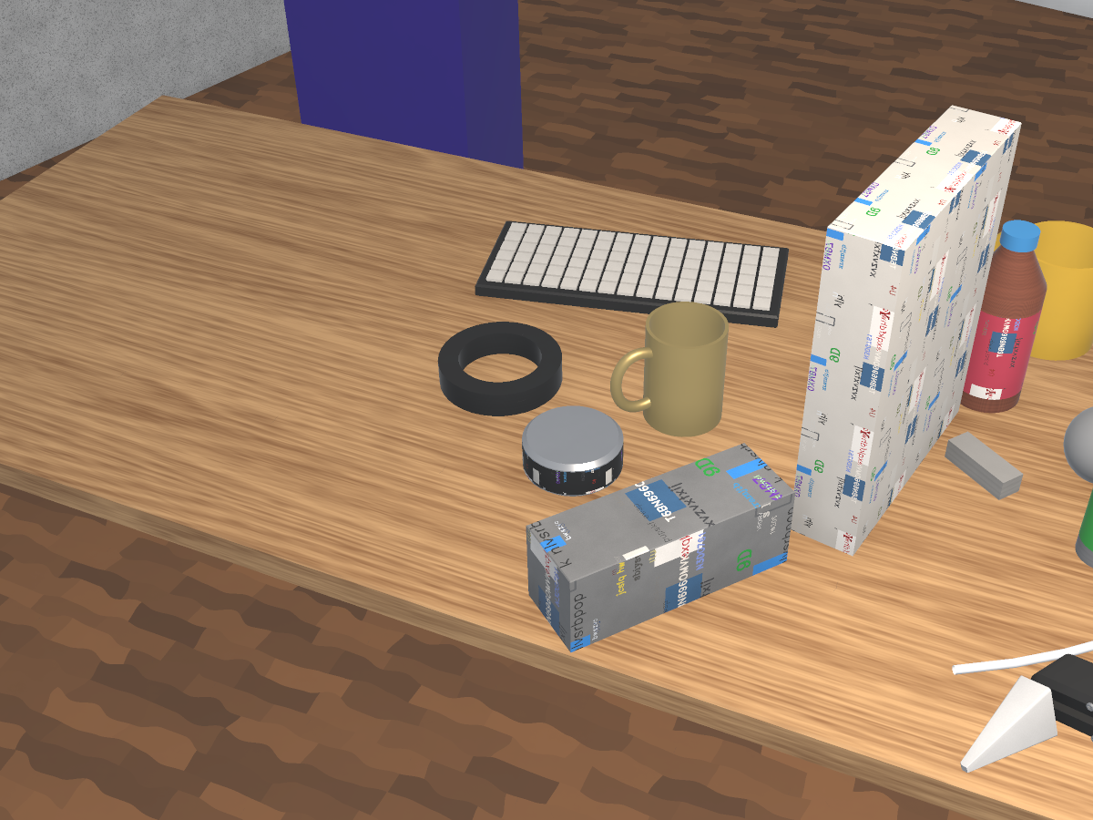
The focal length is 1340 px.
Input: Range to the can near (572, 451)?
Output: 43.4 in.
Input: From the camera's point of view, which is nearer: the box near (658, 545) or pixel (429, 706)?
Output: The box near (658, 545).
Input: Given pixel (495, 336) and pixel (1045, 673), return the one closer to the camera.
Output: Pixel (1045, 673).
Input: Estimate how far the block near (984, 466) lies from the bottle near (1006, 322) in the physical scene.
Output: 4.9 in.
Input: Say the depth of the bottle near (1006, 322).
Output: 44.3 in.
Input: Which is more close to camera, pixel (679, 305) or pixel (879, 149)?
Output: Pixel (679, 305).
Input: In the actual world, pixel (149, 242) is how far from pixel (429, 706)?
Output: 30.1 in.
